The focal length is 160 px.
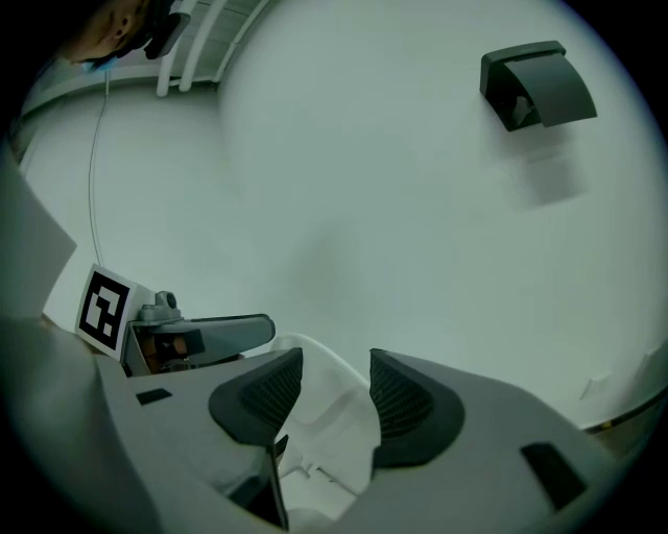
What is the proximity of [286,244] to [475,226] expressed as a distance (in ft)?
2.006

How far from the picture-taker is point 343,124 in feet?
1.077

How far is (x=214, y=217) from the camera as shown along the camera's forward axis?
70.0 cm

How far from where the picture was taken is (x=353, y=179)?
0.371m

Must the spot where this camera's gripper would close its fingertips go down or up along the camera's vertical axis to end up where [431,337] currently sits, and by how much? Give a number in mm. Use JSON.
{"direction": "down", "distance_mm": 133}

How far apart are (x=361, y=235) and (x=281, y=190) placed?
0.377 meters

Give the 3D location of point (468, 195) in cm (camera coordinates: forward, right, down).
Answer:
(23.1, 25.4, -13.7)

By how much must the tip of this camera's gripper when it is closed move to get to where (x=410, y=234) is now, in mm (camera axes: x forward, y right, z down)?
(221, 178, -127)

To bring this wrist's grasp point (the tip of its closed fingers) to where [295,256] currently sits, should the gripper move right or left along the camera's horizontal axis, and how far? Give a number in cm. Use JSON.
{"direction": "left", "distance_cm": 14.4}

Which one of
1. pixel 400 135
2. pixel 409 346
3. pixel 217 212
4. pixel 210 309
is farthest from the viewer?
pixel 217 212

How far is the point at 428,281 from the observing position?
0.331 m

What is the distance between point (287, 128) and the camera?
17.39 inches

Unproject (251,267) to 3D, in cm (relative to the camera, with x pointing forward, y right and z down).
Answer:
(79.2, -44.7, 0.1)

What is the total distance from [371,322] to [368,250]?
0.231 m

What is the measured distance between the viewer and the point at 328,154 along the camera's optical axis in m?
0.387

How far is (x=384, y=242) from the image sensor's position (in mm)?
374

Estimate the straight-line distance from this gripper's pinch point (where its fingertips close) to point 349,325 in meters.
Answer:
0.468

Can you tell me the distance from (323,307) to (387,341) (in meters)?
0.270

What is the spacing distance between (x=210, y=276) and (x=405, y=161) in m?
0.863

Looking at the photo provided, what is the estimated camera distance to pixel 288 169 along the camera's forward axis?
0.499m

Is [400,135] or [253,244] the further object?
[253,244]

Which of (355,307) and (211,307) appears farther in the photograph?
(211,307)

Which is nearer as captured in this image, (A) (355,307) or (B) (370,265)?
(B) (370,265)

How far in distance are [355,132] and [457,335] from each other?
56.1 cm

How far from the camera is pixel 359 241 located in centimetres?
41.7

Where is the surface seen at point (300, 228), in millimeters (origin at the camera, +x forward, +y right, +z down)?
(551, -122, -138)

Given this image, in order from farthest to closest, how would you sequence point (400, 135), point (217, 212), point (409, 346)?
point (217, 212) → point (409, 346) → point (400, 135)
